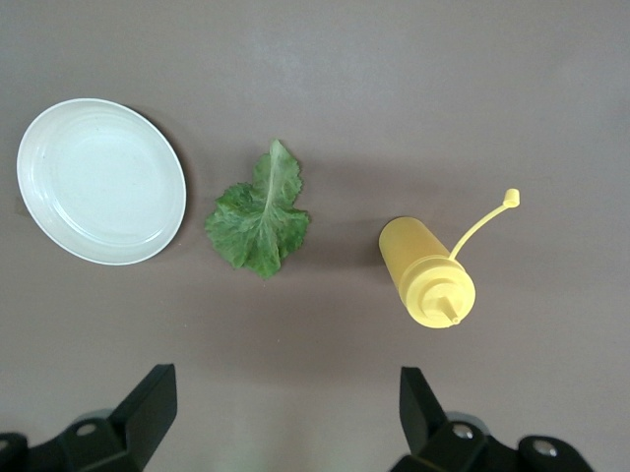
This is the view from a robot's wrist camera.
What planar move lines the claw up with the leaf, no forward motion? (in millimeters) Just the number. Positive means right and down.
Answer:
[-64, -35]
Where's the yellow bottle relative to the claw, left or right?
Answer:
right
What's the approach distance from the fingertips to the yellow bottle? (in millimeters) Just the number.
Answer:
161
